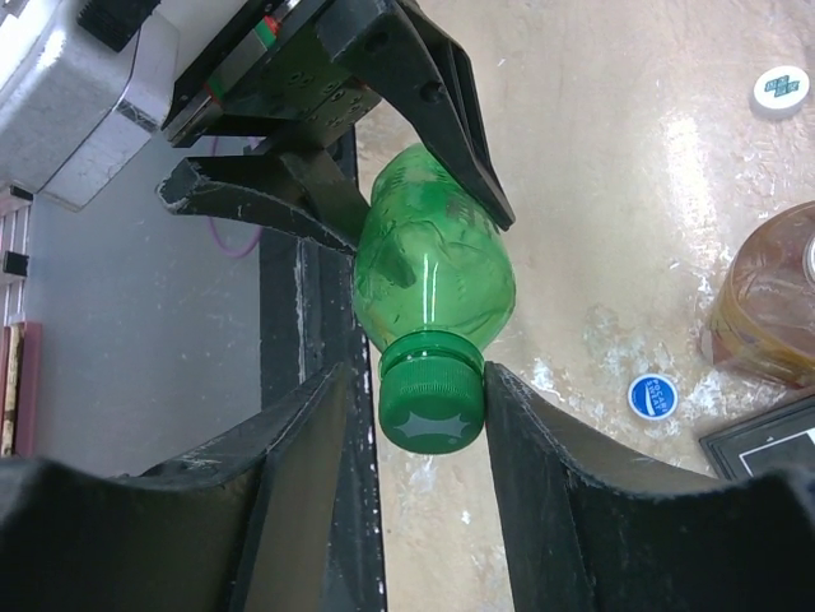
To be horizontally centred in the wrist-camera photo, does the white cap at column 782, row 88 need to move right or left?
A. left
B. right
A.
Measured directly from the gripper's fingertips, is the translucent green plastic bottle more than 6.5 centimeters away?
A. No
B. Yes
A.
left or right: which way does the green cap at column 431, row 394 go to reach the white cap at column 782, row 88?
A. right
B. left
A.
